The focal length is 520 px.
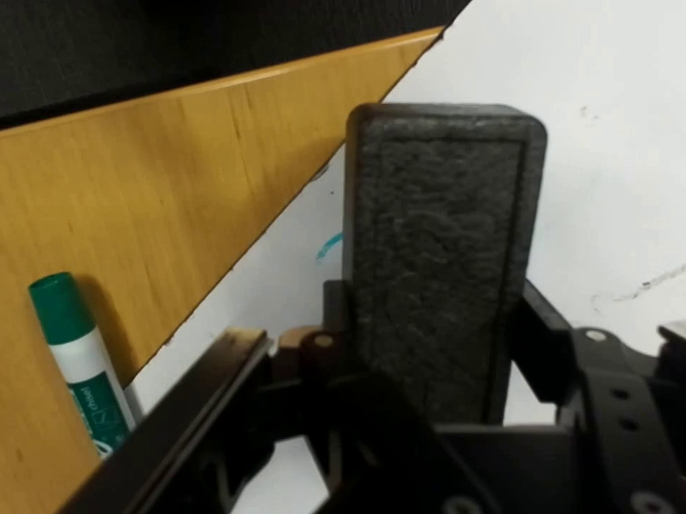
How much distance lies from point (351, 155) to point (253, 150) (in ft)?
0.203

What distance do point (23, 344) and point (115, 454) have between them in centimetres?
16.7

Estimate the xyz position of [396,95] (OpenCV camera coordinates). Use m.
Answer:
(0.019, -0.058, 0.189)

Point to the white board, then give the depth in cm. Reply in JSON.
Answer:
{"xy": [653, 163], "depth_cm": 19.8}

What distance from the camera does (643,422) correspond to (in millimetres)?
89

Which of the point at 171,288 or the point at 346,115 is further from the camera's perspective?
the point at 171,288

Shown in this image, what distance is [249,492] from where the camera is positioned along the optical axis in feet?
0.791

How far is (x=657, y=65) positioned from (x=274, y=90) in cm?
13.6

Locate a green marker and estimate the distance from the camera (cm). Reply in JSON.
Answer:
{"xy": [80, 356], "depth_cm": 19.8}

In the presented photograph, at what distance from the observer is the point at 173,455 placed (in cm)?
8.5

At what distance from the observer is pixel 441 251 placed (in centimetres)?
14.6

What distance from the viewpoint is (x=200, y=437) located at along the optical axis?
0.295 ft

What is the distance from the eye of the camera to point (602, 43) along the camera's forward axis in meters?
0.184

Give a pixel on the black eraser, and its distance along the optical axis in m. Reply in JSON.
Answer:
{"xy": [438, 243], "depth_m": 0.146}

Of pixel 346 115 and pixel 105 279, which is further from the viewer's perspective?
pixel 105 279

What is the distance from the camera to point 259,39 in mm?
886

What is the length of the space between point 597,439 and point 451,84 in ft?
0.457

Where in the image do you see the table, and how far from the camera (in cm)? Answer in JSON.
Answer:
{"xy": [166, 178], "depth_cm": 20.0}

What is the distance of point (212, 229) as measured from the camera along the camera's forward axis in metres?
0.206

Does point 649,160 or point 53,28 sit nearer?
point 649,160

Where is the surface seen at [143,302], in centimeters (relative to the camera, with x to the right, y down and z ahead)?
(-8.2, 1.9, 21.6)
